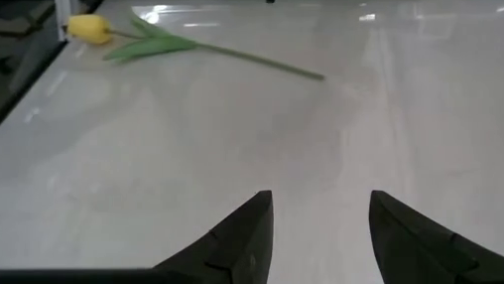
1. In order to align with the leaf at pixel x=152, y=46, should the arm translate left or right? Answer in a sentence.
Measured against the claw, the leaf at pixel x=152, y=46 lies left.
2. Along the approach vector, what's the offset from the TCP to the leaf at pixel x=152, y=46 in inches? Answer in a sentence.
For the fingertips to be even with the leaf at pixel x=152, y=46, the arm must advance 12.6 in.
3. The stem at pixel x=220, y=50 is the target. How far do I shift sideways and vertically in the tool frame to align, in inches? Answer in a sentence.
Aligning the claw with the stem at pixel x=220, y=50 in the tool frame takes 3.8 in left and 1.4 in up.
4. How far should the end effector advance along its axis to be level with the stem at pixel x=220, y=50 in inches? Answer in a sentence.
Measured along the approach axis, the fingertips are short of the stem at pixel x=220, y=50 by 12.2 in.
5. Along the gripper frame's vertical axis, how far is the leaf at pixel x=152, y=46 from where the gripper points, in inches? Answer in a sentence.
For the arm to point straight at the leaf at pixel x=152, y=46, its up/down shift in the gripper's own frame is 1.6 in up.
